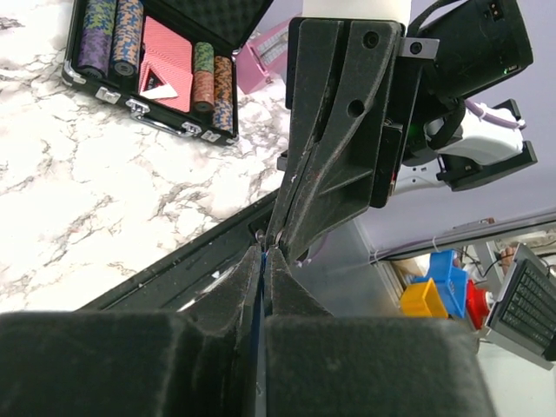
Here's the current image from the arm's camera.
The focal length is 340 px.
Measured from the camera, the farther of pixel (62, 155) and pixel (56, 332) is pixel (62, 155).
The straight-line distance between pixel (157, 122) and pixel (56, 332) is 590 mm.
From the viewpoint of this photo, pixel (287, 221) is 157 mm away.
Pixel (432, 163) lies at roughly 533 mm from the camera.
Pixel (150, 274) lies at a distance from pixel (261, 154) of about 369 mm.
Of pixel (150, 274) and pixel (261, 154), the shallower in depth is pixel (150, 274).
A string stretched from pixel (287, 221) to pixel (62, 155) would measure 434 mm.
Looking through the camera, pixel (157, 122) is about 569 mm away.
